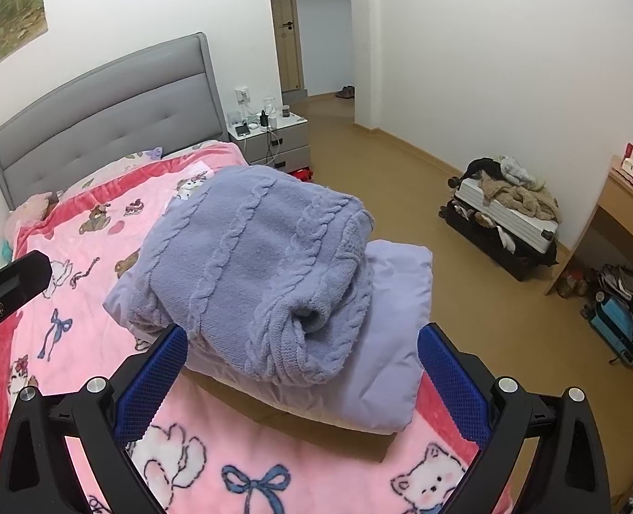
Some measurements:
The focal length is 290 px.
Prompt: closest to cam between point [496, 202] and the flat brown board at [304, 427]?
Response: The flat brown board at [304, 427]

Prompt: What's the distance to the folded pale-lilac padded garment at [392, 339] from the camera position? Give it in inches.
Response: Around 12.3 inches

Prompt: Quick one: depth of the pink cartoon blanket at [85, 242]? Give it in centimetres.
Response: Around 86.2 centimetres

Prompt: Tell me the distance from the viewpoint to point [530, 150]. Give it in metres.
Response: Around 1.225 metres

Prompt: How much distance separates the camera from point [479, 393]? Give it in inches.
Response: Around 2.9 inches

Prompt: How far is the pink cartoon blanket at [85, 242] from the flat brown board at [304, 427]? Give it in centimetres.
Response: Around 105.6 centimetres

